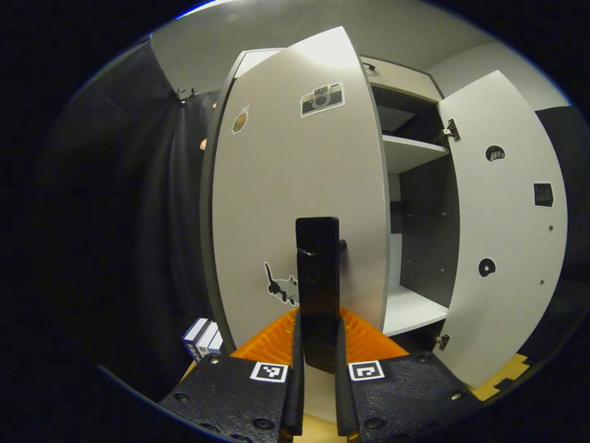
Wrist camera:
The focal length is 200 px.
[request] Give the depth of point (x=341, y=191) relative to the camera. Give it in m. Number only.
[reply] 0.149
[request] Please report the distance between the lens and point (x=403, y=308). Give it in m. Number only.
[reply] 0.400
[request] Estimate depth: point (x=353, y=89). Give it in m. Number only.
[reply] 0.140
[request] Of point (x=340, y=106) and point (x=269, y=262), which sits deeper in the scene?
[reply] point (x=269, y=262)
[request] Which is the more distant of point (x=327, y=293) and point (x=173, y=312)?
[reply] point (x=173, y=312)
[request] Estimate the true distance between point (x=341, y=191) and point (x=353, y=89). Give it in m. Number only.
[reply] 0.116
